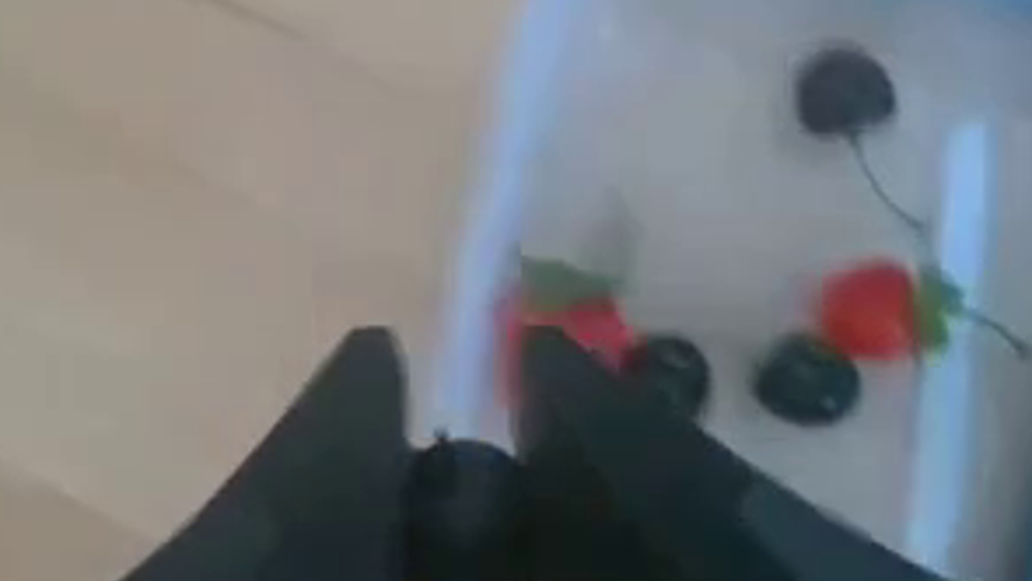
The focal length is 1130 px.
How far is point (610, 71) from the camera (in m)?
0.325
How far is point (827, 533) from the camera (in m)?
0.066
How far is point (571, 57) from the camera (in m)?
0.326
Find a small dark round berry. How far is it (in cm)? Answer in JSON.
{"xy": [806, 376], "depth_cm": 29.5}
